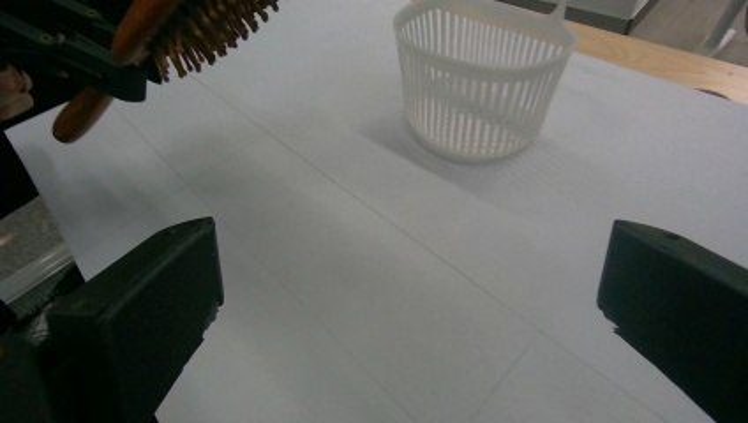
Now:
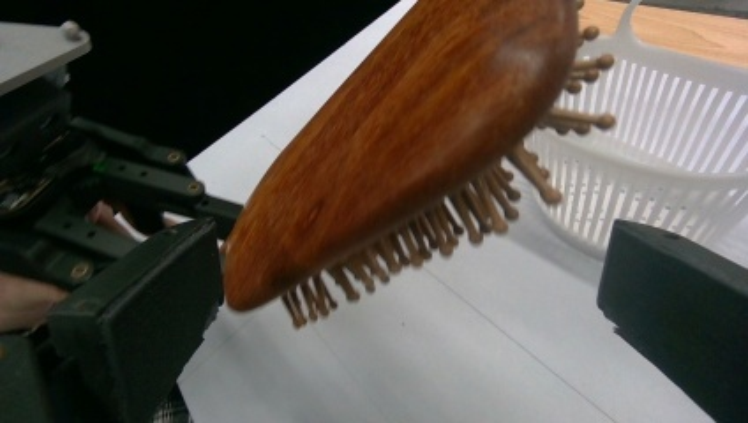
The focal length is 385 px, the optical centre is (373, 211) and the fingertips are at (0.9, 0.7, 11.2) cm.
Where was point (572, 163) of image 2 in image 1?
[432, 71]
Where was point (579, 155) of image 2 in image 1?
[435, 62]
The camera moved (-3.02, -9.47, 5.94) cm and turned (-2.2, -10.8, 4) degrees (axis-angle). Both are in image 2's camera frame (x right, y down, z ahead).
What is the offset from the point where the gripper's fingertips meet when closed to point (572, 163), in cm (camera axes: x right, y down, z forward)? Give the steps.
In image 1: (432, 71)
Lens distortion: small
Without the rotation = (432, 71) rotated by (2.2, 10.8, -4) degrees = (500, 40)
Disparity in y = 40 - 163 = -123 px
Pixels from centre = 40 - 211 = -171 px
Depth = (focal length * move down - pixels from centre * move ahead) / disparity = (385 * (-9.47) - (-171) * 5.94) / (-123) = (-3645.95 - (-1015.74)) / (-123) = -2630.21 / (-123) = 21.4 cm
Right of the camera = (x - centre x) * depth / focal length = (572 - 373) * 21.4 / 385 = 11.1 cm
Down from the camera = (y - centre y) * depth / focal length = (163 - 211) * 21.4 / 385 = -2.7 cm
Offset = (right, down, depth) - fingertips = (11.1, -2.7, 21.4) - (0.9, 0.7, 11.2) = (10.2, -3.4, 10.2) cm
Would closing now pinch that exact spot? no
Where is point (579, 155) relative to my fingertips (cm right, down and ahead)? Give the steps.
In image 1: (435, 62)
Lens distortion: small
Without the rotation = (435, 62) rotated by (2.2, 10.8, -4) degrees = (502, 30)
Disparity in y = 30 - 155 = -125 px
Pixels from centre = 30 - 211 = -181 px
Depth = (focal length * move down - pixels from centre * move ahead) / disparity = (385 * (-9.47) - (-181) * 5.94) / (-125) = (-3645.95 - (-1075.14)) / (-125) = -2570.81 / (-125) = 20.6 cm
Right of the camera = (x - centre x) * depth / focal length = (579 - 373) * 20.6 / 385 = 11.0 cm
Down from the camera = (y - centre y) * depth / focal length = (155 - 211) * 20.6 / 385 = -3.0 cm
Offset = (right, down, depth) - fingertips = (11.0, -3.0, 20.6) - (0.9, 0.7, 11.2) = (10.1, -3.7, 9.4) cm
Would closing now pinch that exact spot? no
